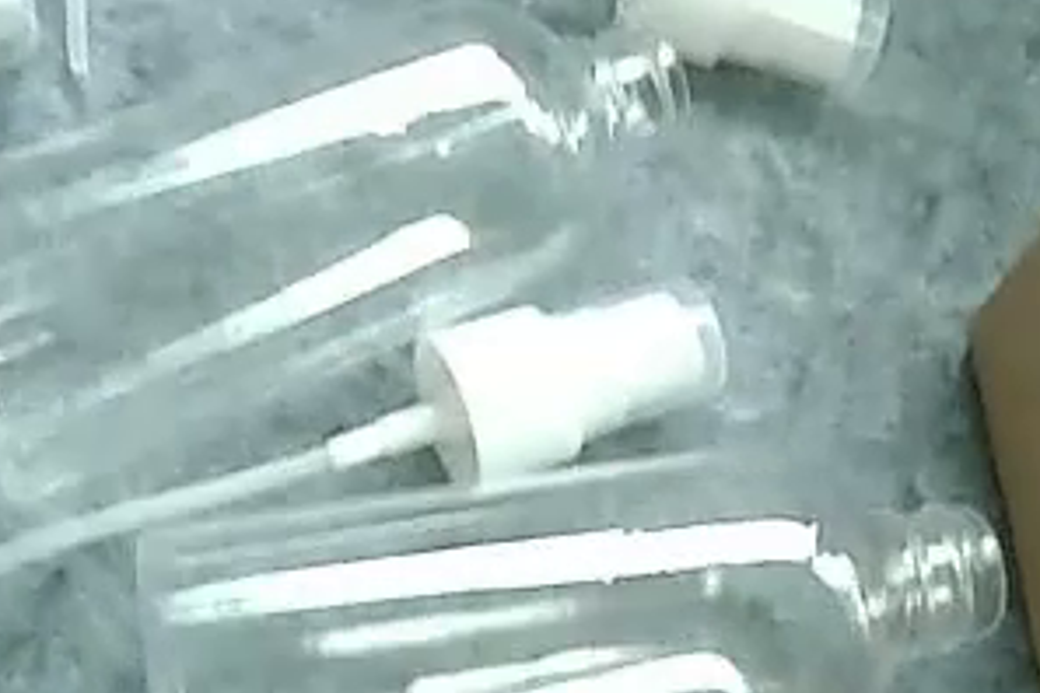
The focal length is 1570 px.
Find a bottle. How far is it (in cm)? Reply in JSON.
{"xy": [670, 596], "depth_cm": 22.8}
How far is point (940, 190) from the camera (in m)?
0.264
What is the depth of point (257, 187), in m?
0.242
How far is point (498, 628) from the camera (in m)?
0.220
